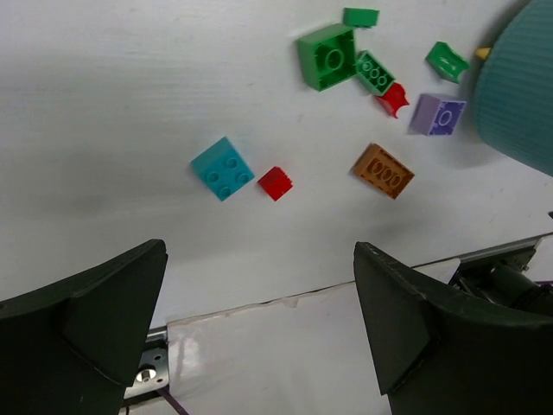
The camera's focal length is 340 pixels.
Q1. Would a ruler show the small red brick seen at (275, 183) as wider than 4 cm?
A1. no

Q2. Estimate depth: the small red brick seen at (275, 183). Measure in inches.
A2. approx. 10.5 in

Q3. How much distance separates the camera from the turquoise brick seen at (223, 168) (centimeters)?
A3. approx. 23.5 cm

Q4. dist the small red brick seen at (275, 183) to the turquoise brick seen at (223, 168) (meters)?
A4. approx. 0.049 m

